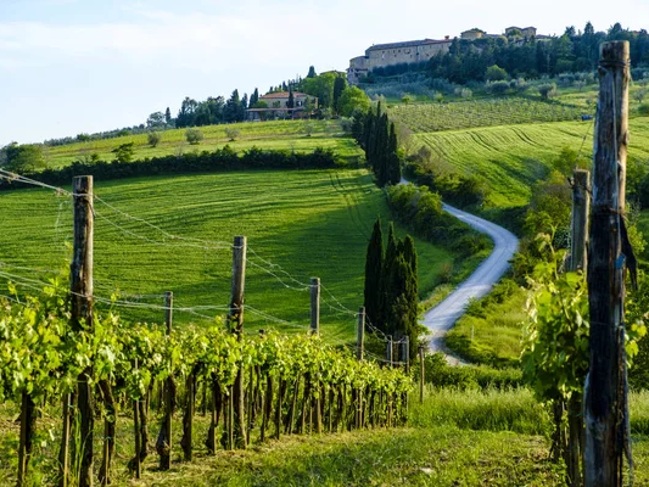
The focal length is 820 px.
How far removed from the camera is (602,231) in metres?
6.02

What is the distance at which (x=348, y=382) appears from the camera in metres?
16.9

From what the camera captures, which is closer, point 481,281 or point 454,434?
point 454,434

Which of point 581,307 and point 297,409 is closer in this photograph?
point 581,307

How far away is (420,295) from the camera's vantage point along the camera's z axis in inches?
1851

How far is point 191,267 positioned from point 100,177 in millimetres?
26354

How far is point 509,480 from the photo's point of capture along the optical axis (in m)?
10.1

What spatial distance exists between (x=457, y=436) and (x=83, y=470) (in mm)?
7659

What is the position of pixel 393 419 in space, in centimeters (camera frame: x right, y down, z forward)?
(185, 469, 2195)

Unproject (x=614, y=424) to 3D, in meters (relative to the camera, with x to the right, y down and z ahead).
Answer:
(2.11, 1.32, 6.02)

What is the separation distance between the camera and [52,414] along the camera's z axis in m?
13.9

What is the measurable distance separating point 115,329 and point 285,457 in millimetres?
3107

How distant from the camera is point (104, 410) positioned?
9.45m

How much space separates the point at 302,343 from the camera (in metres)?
14.9

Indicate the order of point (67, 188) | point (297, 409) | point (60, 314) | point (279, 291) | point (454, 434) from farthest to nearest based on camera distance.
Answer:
point (67, 188) → point (279, 291) → point (297, 409) → point (454, 434) → point (60, 314)

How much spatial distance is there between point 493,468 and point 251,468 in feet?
10.4

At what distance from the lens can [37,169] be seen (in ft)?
238

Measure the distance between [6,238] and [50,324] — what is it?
4996cm

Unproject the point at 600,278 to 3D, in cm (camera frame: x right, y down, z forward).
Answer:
(201, 25, 601)

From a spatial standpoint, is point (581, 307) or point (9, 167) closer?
point (581, 307)

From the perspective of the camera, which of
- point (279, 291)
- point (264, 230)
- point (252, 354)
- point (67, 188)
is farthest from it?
point (67, 188)

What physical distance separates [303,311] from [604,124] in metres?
37.0

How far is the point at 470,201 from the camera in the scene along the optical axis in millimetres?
67174
